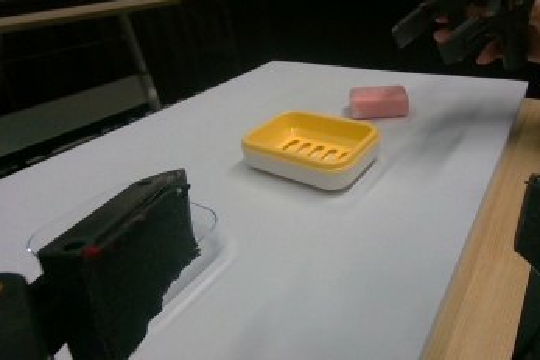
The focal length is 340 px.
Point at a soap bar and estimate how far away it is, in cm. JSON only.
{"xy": [378, 102], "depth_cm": 43.7}
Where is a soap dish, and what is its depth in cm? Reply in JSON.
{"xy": [313, 147], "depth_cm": 38.1}
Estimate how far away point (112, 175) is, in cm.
39.2
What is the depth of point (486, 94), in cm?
49.0
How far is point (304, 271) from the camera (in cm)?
24.4
